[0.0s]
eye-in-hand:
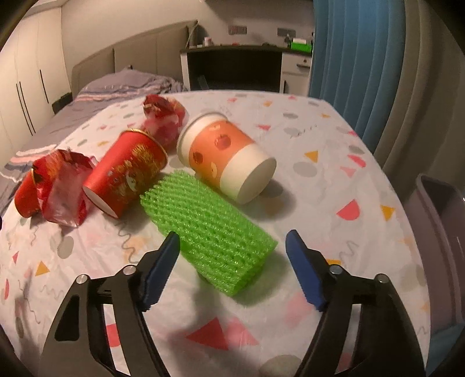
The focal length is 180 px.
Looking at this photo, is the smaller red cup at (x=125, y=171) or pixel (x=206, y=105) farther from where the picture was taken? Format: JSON {"value": "pixel (x=206, y=105)"}
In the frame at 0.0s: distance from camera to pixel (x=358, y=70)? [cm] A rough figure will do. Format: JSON {"value_cm": 40}
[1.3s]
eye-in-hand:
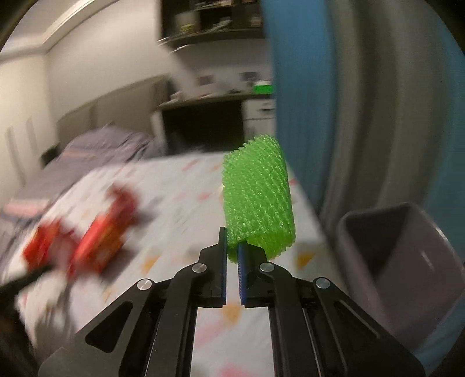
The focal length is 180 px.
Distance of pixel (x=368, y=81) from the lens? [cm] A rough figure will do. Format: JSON {"value_cm": 23}
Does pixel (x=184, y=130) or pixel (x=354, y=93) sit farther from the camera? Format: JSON {"value": "pixel (x=184, y=130)"}
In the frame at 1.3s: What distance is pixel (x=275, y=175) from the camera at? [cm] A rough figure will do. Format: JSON {"value_cm": 13}
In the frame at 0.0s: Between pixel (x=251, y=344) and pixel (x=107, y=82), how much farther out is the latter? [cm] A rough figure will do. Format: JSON {"value_cm": 106}
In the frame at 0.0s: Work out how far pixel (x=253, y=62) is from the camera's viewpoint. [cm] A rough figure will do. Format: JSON {"value_cm": 109}
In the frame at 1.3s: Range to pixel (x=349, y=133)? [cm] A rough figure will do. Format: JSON {"value_cm": 32}
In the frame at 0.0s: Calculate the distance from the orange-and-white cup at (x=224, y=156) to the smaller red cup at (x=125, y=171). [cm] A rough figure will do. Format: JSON {"value_cm": 9}
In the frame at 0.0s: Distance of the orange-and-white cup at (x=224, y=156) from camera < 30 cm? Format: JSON {"value": true}
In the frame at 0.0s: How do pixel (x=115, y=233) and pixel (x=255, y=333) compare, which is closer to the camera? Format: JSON {"value": "pixel (x=255, y=333)"}
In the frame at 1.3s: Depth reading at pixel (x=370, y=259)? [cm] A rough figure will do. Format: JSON {"value_cm": 29}
